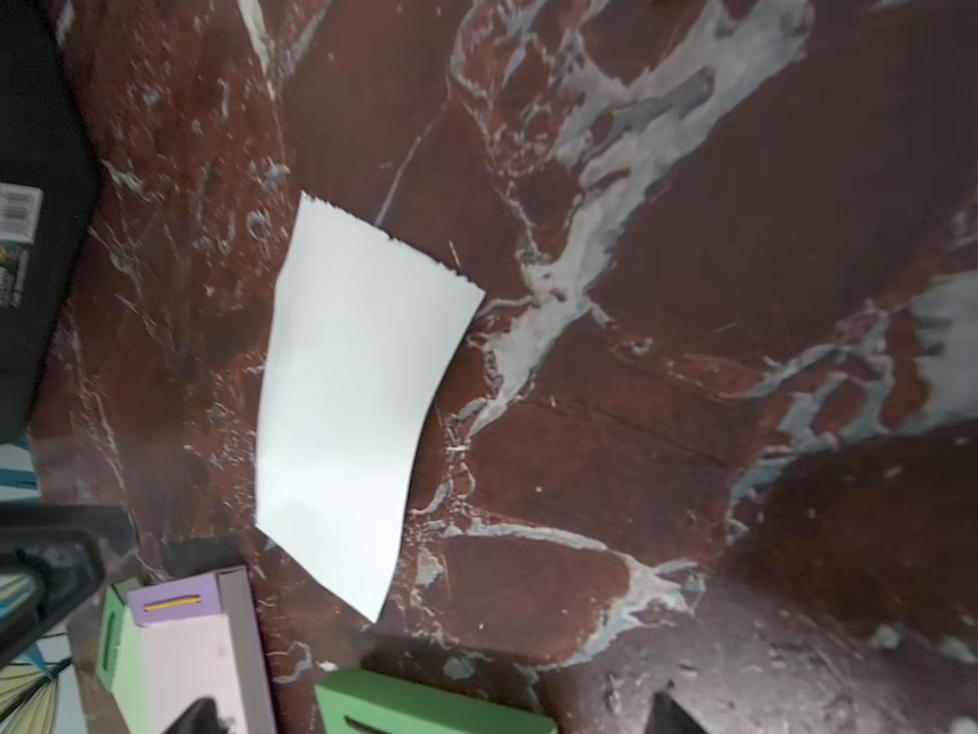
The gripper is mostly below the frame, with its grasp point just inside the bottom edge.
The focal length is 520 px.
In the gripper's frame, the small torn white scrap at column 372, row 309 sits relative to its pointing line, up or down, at 0.043m up.
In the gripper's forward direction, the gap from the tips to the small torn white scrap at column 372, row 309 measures 0.111m.
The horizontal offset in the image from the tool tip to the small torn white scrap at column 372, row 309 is 0.020m left.
